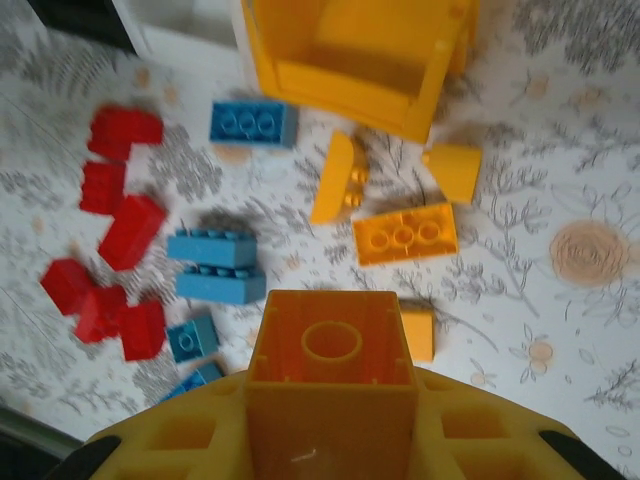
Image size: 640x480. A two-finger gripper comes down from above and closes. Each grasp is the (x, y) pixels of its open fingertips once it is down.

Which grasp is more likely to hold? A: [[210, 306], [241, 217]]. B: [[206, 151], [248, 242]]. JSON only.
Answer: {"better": "A", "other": "finger_hits_object"}

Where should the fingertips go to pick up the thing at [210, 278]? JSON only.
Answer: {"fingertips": [[223, 215], [223, 309]]}

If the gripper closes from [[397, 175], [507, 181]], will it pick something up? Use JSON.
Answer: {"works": true}

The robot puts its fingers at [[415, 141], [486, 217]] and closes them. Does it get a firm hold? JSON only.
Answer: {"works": false, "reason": "blocked"}

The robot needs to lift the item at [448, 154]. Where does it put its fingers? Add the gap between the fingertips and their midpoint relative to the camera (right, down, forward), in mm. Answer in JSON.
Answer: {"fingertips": [[403, 181], [507, 165]], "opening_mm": 64, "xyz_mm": [83, -42, 248]}

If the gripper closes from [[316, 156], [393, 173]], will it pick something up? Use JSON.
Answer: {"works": true}

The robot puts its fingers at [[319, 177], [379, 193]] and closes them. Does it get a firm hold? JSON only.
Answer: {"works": true}

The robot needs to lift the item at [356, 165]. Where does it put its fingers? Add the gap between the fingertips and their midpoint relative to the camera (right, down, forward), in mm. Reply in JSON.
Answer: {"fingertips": [[312, 157], [383, 217]], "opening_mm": 69, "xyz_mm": [17, -37, 275]}

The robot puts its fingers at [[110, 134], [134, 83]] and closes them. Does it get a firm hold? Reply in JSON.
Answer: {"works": false, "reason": "misses"}

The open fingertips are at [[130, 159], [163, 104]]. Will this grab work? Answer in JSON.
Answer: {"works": true}

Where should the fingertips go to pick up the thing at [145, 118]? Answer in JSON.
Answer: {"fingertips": [[139, 168], [145, 91]]}

